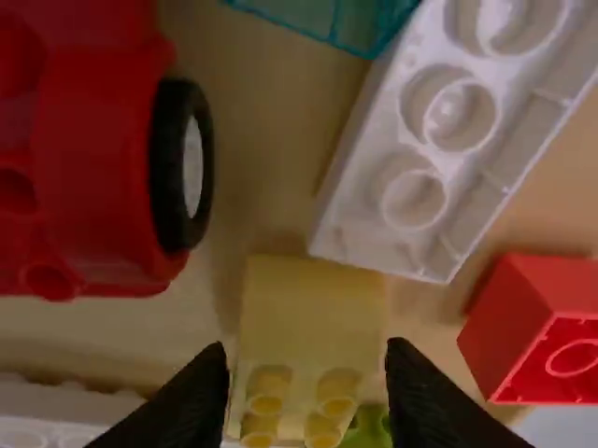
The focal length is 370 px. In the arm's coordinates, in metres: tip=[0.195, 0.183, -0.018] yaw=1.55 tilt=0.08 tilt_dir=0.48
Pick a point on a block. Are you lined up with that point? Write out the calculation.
Block: at (313, 318)
Spot straight below the gripper: (308, 359)
Offset right in the image ≈ 0.001 m
Offset up in the image ≈ 0.022 m
Image right, in the arm's axes = (cos(yaw), sin(yaw)) = (cos(1.55), sin(1.55)) = (0.021, 1.000)
Image up, in the arm's axes = (-sin(yaw), cos(yaw)) = (-1.000, 0.021)
Move = offset right · image right + offset up · image up = 0.001 · (0.021, 1.000) + 0.022 · (-1.000, 0.021) = (-0.022, 0.001) m
Goal = tip + move = (0.195, 0.183) + (-0.022, 0.001) = (0.173, 0.184) m
Length of the move = √((-0.022)² + 0.001²) = 0.022 m
Lined up (within 0.02 m)? 0.022 ≥ 0.02, so no
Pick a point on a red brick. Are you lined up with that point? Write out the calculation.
Red brick: at (505, 318)
Spot straight below the gripper: (308, 359)
Offset right in the image ≈ 0.046 m
Offset up in the image ≈ 0.016 m
Image right, in the arm's axes = (cos(yaw), sin(yaw)) = (cos(1.55), sin(1.55)) = (0.021, 1.000)
Image up, in the arm's axes = (-sin(yaw), cos(yaw)) = (-1.000, 0.021)
Move = offset right · image right + offset up · image up = 0.046 · (0.021, 1.000) + 0.016 · (-1.000, 0.021) = (-0.015, 0.046) m
Goal = tip + move = (0.195, 0.183) + (-0.015, 0.046) = (0.180, 0.229) m
Length of the move = √((-0.015)² + 0.046²) = 0.048 m
Lined up (within 0.02 m)? 0.048 ≥ 0.02, so no
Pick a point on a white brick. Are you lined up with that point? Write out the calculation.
White brick: at (364, 225)
Spot straight below the gripper: (308, 359)
Offset right in the image ≈ 0.011 m
Offset up in the image ≈ 0.041 m
Image right, in the arm's axes = (cos(yaw), sin(yaw)) = (cos(1.55), sin(1.55)) = (0.021, 1.000)
Image up, in the arm's axes = (-sin(yaw), cos(yaw)) = (-1.000, 0.021)
Move = offset right · image right + offset up · image up = 0.011 · (0.021, 1.000) + 0.041 · (-1.000, 0.021) = (-0.041, 0.012) m
Goal = tip + move = (0.195, 0.183) + (-0.041, 0.012) = (0.154, 0.195) m
Length of the move = √((-0.041)² + 0.012²) = 0.043 m
Lined up (within 0.02 m)? 0.043 ≥ 0.02, so no
